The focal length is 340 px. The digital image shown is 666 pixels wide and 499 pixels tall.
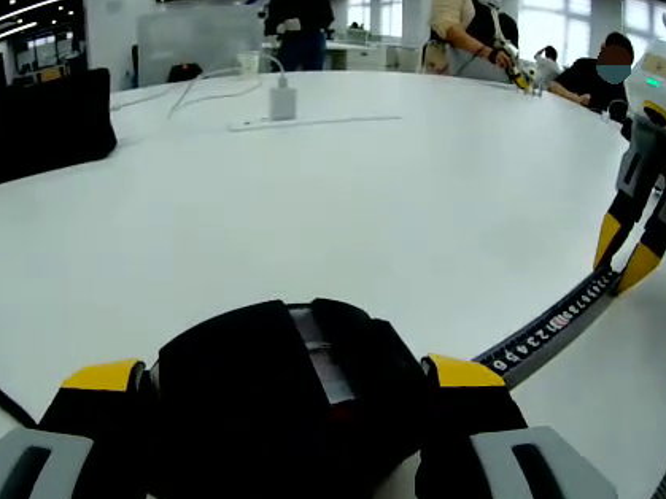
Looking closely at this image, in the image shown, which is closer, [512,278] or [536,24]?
[512,278]

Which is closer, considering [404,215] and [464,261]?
[464,261]

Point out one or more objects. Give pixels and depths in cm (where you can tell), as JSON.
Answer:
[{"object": "black tape measure case", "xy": [277, 401]}, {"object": "blade", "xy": [553, 329], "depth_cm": 17.4}]

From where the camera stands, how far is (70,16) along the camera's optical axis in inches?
121.29

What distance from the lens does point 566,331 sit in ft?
0.57

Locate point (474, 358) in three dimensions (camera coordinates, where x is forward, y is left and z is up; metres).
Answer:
(0.165, -0.077, -0.060)

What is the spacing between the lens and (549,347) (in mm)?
165

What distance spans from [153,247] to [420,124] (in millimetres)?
476

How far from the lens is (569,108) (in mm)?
1036

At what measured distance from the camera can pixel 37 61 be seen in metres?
3.15

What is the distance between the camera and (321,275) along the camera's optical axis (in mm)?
222

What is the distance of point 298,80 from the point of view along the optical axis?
861 mm

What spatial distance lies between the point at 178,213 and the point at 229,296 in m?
0.12

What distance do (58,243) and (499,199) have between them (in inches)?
16.95

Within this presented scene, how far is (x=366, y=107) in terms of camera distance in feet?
2.02

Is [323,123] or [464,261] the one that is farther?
[323,123]

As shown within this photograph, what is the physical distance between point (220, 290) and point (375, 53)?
3.82 metres

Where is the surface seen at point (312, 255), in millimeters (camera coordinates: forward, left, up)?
(239, 15, -4)
